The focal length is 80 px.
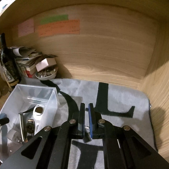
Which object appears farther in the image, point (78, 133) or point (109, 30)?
point (109, 30)

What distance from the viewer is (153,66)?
0.222m

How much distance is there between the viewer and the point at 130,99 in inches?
10.05

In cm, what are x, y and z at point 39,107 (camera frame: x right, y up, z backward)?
(-12.2, -6.3, -18.8)

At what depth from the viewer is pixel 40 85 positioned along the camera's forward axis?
289 mm

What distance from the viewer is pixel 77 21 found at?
22.8cm

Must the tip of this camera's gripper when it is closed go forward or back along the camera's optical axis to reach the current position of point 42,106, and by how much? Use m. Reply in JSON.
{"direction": "forward", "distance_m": 0.067}

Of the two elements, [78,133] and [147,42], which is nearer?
[78,133]

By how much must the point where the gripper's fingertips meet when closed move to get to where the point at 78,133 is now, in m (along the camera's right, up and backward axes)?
(-0.009, -0.006, 0.063)

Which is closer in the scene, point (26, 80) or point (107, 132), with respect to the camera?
point (107, 132)

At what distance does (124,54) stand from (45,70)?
327 millimetres

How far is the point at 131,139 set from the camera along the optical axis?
0.157 feet

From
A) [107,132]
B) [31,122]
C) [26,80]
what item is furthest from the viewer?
[26,80]

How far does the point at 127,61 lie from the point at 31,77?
415mm

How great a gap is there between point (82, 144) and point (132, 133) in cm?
15.1

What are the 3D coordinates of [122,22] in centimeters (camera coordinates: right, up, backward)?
(12.8, 21.6, -19.2)

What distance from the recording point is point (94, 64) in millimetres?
327

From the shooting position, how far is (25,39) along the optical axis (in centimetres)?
29.2

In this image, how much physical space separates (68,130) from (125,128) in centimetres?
5.5

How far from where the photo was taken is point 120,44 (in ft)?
0.809

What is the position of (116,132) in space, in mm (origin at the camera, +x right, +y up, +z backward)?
(32, -47, -65)

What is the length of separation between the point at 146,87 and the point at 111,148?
33.1 cm

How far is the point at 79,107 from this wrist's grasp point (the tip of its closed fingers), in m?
0.118

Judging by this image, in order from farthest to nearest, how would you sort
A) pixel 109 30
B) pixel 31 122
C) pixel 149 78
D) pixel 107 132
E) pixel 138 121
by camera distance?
pixel 149 78 → pixel 109 30 → pixel 138 121 → pixel 31 122 → pixel 107 132

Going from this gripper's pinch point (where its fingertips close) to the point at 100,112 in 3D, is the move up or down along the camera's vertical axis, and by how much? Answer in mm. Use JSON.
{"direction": "down", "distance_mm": 42}

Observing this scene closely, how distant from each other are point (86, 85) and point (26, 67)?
268 mm

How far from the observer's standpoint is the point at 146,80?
0.871 feet
